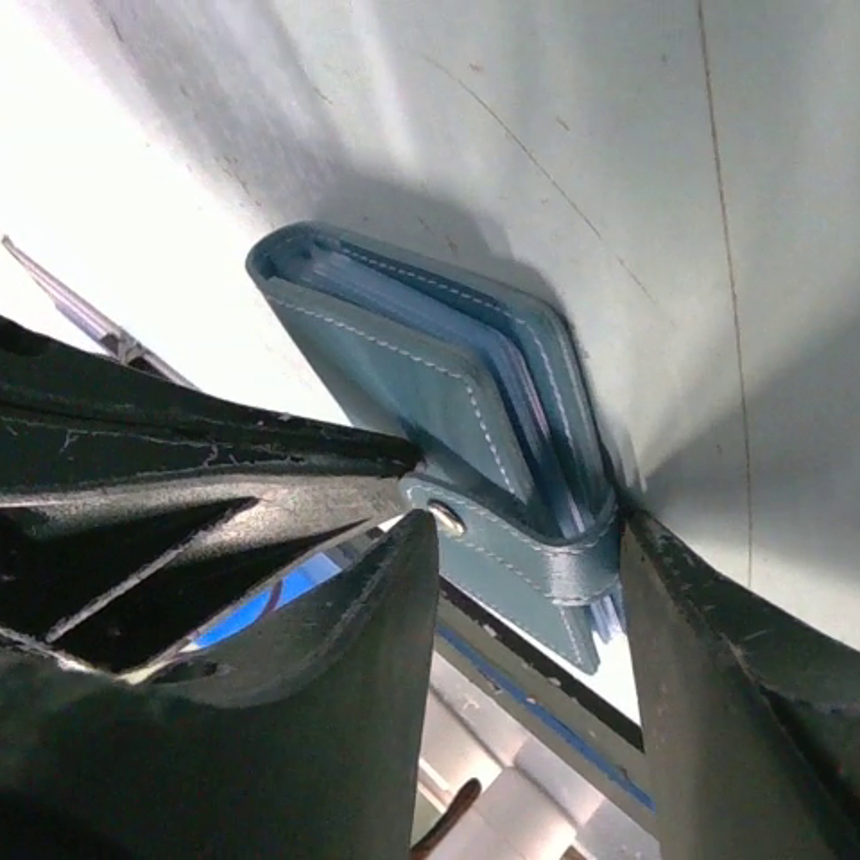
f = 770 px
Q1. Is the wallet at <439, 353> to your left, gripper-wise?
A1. Yes.

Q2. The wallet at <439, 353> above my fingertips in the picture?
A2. Yes.

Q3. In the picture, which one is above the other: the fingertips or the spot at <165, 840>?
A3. The fingertips.

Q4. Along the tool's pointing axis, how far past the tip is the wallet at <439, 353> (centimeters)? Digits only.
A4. 0.6

